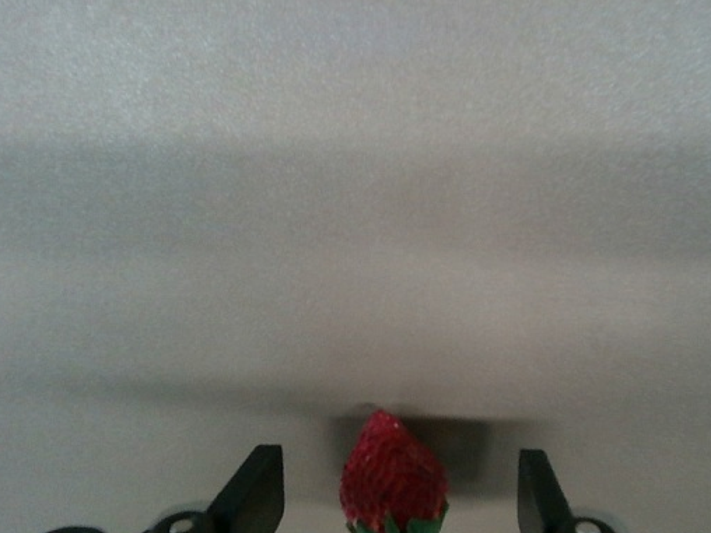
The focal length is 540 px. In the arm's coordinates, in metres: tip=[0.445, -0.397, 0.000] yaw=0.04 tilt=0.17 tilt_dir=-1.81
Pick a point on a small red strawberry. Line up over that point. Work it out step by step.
Small red strawberry: pixel (393, 488)
Going straight down, the gripper lands at: (399, 490)
Gap right in the picture ≈ 0.000 m
Gap up in the picture ≈ 0.012 m
Picture right, in the arm's axes = (cos(yaw), sin(yaw)) = (cos(0.04), sin(0.04)) = (0.999, 0.040)
Picture up, in the arm's axes = (-sin(yaw), cos(yaw)) = (-0.040, 0.999)
Move = gap right * picture right + gap up * picture up = 0.000 * (0.999, 0.040) + 0.012 * (-0.040, 0.999) = (0.000, 0.012) m
Target = tip + move = (0.445, -0.397) + (0.000, 0.012) = (0.445, -0.385) m
Distance to move = sqrt(0.000^2 + 0.012^2) = 0.012 m
Lined up to begin with (within 0.02 m)? 0.012 < 0.02, so yes
